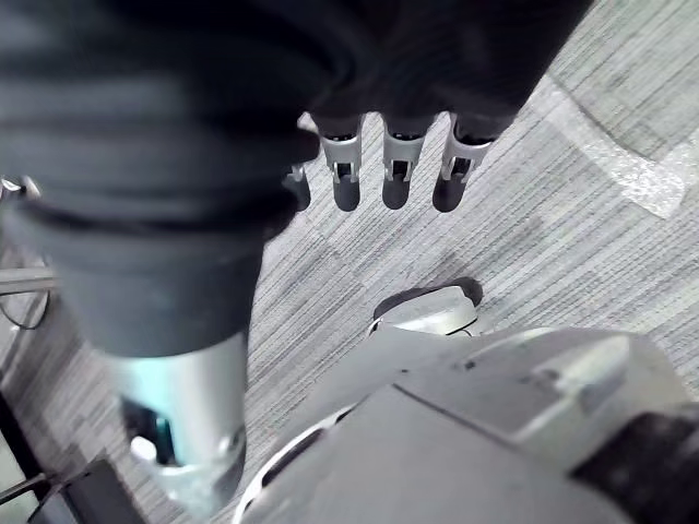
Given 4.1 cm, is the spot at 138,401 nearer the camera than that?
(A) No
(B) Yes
A

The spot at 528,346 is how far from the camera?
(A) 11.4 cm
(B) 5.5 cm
A

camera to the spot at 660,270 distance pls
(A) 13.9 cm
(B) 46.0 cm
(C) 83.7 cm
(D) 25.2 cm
B

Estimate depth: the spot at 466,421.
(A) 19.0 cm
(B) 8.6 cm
B

